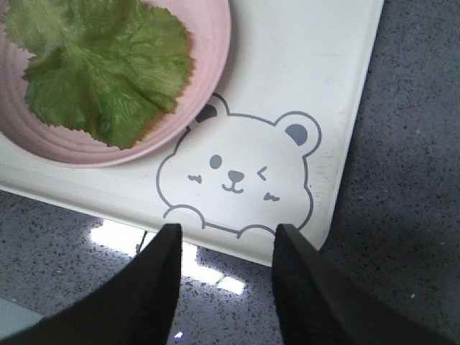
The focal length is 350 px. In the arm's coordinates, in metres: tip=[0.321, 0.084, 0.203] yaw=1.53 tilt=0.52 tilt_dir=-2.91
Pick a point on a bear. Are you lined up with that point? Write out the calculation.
Bear: at (235, 170)
Going straight down, the gripper lands at: (253, 226)
Error right in the picture ≈ -0.015 m
Error up in the picture ≈ 0.039 m
Picture right, in the arm's axes = (cos(yaw), sin(yaw)) = (cos(1.53), sin(1.53)) = (0.041, 0.999)
Picture up, in the arm's axes = (-sin(yaw), cos(yaw)) = (-0.999, 0.041)
Move = error right · picture right + error up · picture up = -0.015 · (0.041, 0.999) + 0.039 · (-0.999, 0.041) = (-0.040, -0.013) m
Target = tip + move = (0.321, 0.084) + (-0.040, -0.013) = (0.281, 0.071) m
Distance to move = √((-0.040)² + (-0.013)²) = 0.042 m
Lined up (within 0.02 m)? 0.042 ≥ 0.02, so no
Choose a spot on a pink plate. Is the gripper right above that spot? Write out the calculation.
Pink plate: at (61, 146)
Going straight down, the gripper lands at: (253, 226)
Error right in the picture ≈ -0.143 m
Error up in the picture ≈ 0.055 m
Picture right, in the arm's axes = (cos(yaw), sin(yaw)) = (cos(1.53), sin(1.53)) = (0.041, 0.999)
Picture up, in the arm's axes = (-sin(yaw), cos(yaw)) = (-0.999, 0.041)
Move = error right · picture right + error up · picture up = -0.143 · (0.041, 0.999) + 0.055 · (-0.999, 0.041) = (-0.061, -0.141) m
Target = tip + move = (0.321, 0.084) + (-0.061, -0.141) = (0.260, -0.057) m
Distance to move = √((-0.061)² + (-0.141)²) = 0.154 m
Lined up (within 0.02 m)? 0.154 ≥ 0.02, so no
